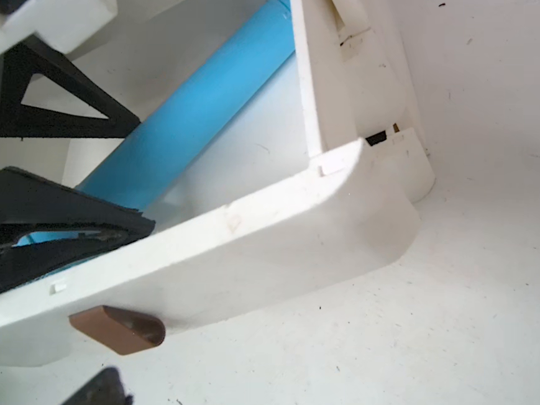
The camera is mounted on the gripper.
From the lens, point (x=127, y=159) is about 0.25 m away.
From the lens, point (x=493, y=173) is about 0.32 m away.
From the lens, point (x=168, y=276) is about 0.16 m away.
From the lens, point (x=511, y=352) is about 0.27 m away.
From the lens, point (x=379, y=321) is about 0.33 m away.
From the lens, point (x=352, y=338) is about 0.34 m away.
